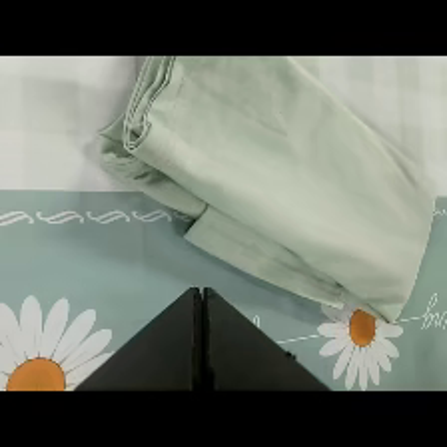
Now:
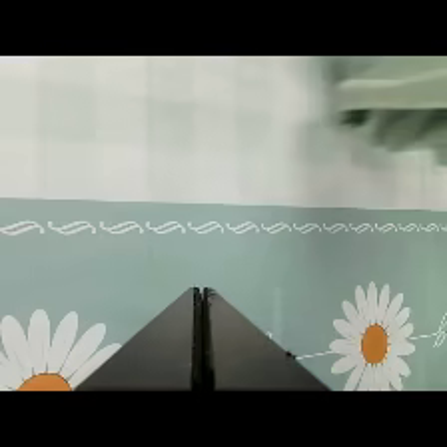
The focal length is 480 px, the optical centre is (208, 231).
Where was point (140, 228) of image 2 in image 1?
[127, 217]
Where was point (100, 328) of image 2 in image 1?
[90, 314]
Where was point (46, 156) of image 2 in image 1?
[33, 149]
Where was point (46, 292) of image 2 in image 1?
[37, 280]
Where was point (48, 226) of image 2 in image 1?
[37, 216]
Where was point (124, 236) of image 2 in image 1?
[111, 225]
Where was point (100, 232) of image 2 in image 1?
[88, 222]
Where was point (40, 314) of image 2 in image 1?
[32, 300]
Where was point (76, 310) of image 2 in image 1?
[67, 296]
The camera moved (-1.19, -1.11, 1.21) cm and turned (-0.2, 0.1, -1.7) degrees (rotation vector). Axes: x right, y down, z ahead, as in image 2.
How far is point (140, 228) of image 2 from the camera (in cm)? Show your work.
In image 1: (127, 217)
Lens distortion: small
With the camera's turn undone = (127, 217) rotated by (0.2, -0.1, 1.7) degrees = (127, 213)
Disparity in y = 213 - 228 = -15 px
Pixels from centre = 213 - 231 = -18 px
Depth = (focal length * move down - pixels from centre * move ahead) / disparity = (480 * (-1.11) - (-18) * 1.21) / (-15) = (-532.8 - (-21.78)) / (-15) = -511.02 / (-15) = 34.1 cm
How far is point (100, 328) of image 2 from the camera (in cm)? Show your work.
In image 1: (90, 314)
Lens distortion: small
With the camera's turn undone = (90, 314) rotated by (0.2, -0.1, 1.7) degrees = (87, 309)
Disparity in y = 309 - 328 = -19 px
Pixels from centre = 309 - 231 = 78 px
Depth = (focal length * move down - pixels from centre * move ahead) / disparity = (480 * (-1.11) - 78 * 1.21) / (-19) = (-532.8 - 94.38) / (-19) = -627.18 / (-19) = 33.0 cm
